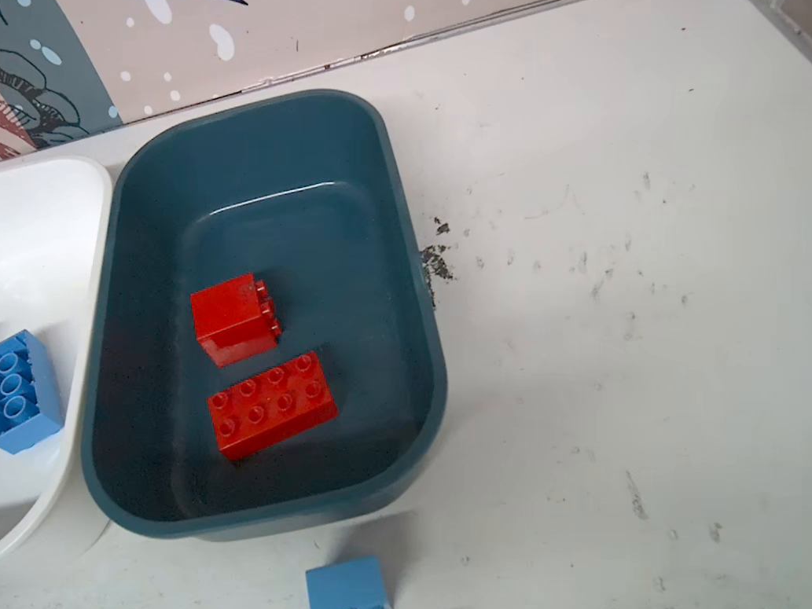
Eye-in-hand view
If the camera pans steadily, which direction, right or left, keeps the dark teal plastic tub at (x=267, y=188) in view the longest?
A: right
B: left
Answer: B
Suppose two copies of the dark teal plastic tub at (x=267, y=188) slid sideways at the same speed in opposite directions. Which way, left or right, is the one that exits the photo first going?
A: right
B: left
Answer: B
